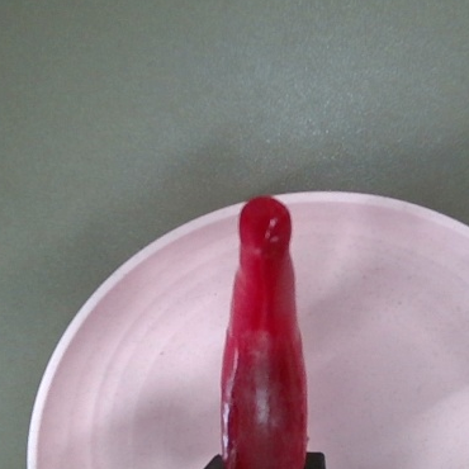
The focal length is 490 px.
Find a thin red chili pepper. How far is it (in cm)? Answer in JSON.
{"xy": [263, 380], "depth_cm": 13.0}
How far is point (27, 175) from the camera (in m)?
0.169
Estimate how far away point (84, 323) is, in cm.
15.4
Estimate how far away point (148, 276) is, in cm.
15.9
